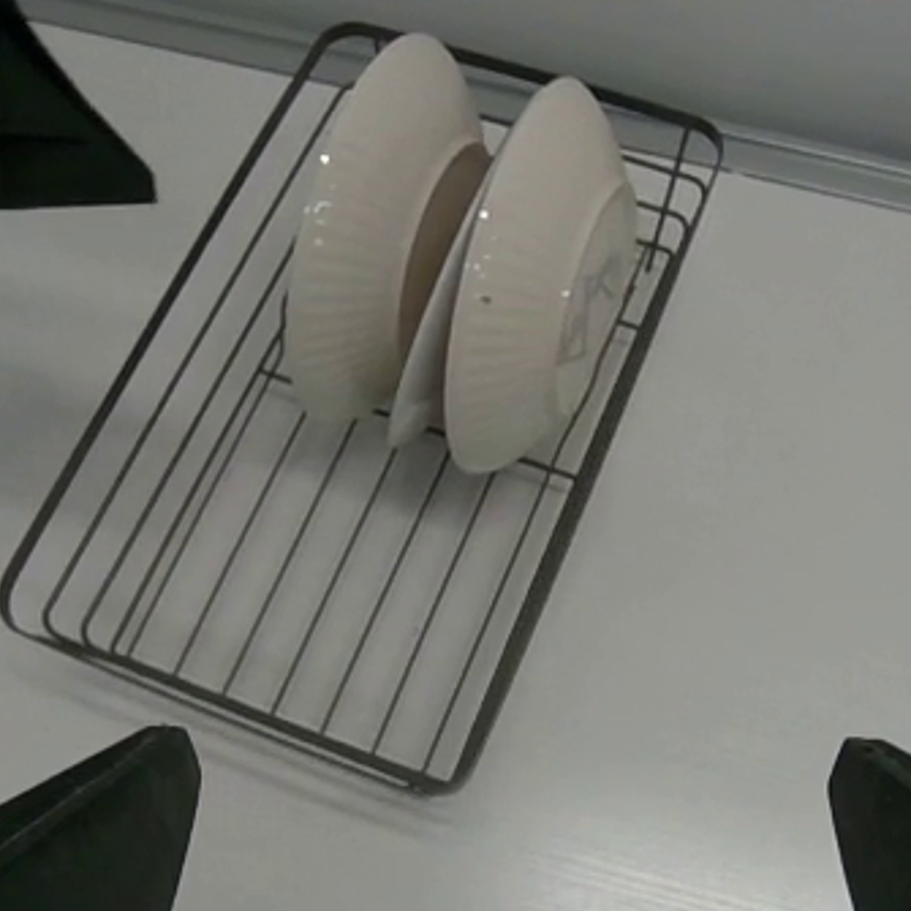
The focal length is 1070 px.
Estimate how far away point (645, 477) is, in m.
0.64
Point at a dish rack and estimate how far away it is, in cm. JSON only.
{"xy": [308, 583], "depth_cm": 62.5}
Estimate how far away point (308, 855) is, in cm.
57.5
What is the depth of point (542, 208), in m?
0.48
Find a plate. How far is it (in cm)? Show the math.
Pixel: (401, 167)
Edges: (301, 400), (446, 54)
Apparent size = √((446 - 301)² + (400 - 54)²) = 375 px
Physical size ≈ 18.3 cm
Distance = focal length · physical size / apparent size = 1070 · 18.3 / 375 = 52.2 cm
